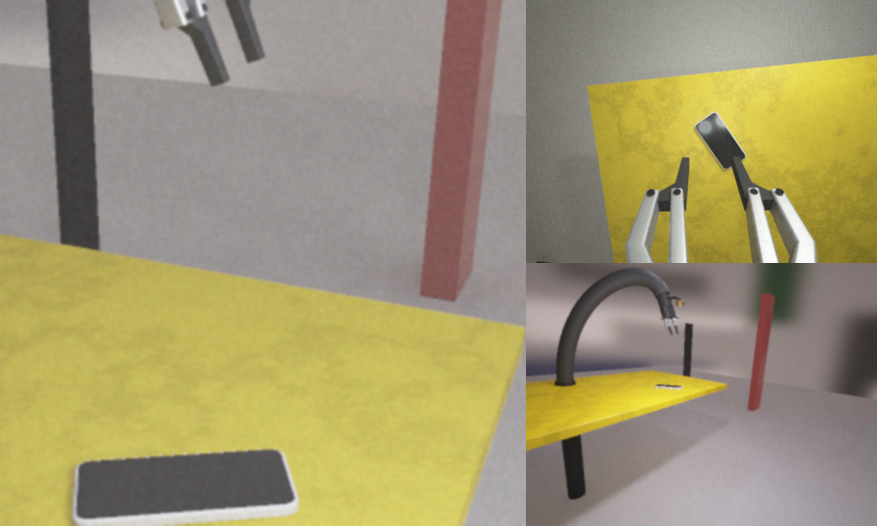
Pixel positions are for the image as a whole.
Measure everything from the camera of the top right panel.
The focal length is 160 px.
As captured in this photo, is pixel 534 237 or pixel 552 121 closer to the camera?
pixel 552 121

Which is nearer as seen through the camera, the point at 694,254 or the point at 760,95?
the point at 760,95

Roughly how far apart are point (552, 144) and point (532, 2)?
3.382 ft

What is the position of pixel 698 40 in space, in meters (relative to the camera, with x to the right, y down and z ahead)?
(-0.019, -0.574, 0.993)

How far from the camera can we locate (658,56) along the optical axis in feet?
3.422

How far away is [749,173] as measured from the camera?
40.6cm

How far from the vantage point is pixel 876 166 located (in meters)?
0.361

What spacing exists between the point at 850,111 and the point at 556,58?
1667 millimetres

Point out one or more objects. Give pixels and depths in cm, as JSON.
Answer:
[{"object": "phone", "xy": [719, 140], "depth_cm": 39.8}]

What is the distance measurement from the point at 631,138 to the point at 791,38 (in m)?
1.027

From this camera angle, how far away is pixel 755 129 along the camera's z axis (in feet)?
1.278

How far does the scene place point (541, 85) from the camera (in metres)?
1.199

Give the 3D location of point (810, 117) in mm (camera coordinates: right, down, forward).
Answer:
(254, -33, 368)

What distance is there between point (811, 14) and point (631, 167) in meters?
1.196

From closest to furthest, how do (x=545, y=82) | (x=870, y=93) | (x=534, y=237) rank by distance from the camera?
(x=870, y=93), (x=545, y=82), (x=534, y=237)

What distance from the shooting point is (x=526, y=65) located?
1.195 meters

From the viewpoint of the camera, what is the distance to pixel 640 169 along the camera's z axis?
450 millimetres

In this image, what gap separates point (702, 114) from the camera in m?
0.403
